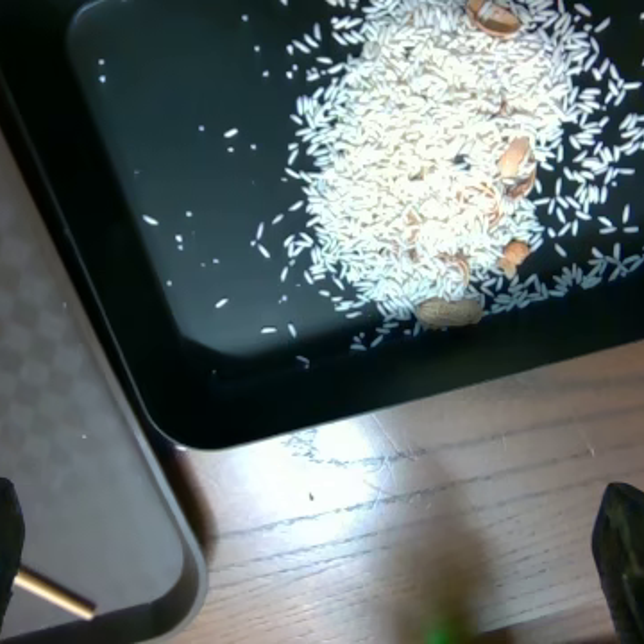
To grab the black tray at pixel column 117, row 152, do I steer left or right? Left for the black tray at pixel column 117, row 152.
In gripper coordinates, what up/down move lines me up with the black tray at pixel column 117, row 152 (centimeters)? It's 3.4 centimeters up in the gripper's frame.
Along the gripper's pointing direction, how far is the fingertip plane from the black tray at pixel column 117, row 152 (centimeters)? Around 17.4 centimeters forward.
